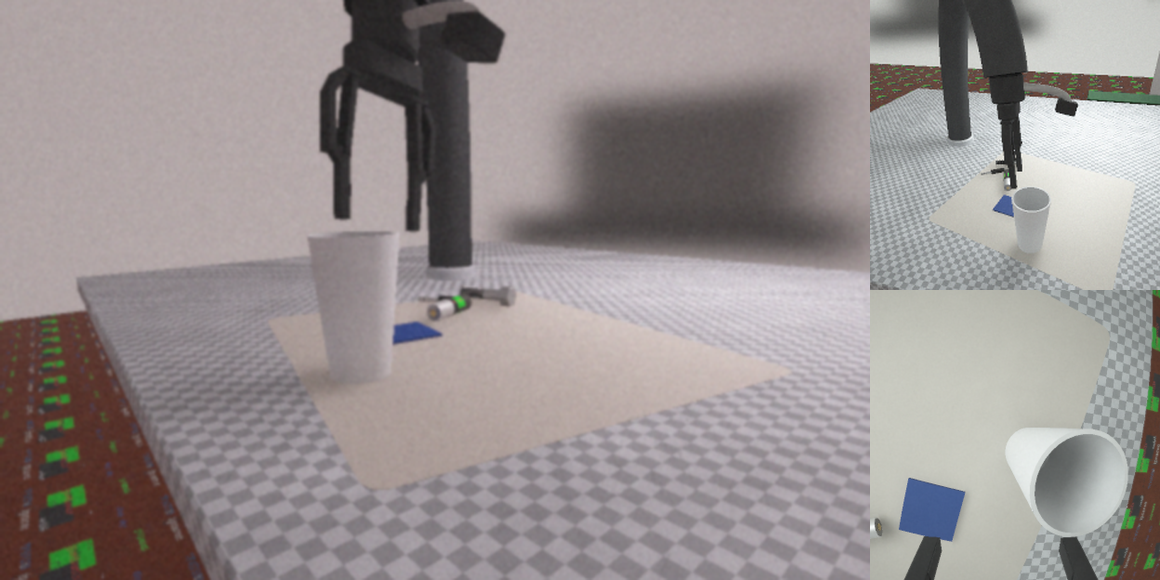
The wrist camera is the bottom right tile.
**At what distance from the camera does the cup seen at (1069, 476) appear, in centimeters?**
22.0 centimeters.

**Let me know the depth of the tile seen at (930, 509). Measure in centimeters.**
23.9 centimeters.

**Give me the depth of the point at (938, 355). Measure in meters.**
0.226 meters.

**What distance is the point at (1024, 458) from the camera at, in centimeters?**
17.0 centimeters.

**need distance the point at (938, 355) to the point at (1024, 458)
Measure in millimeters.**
132 millimeters.

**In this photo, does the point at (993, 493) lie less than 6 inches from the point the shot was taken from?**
No.

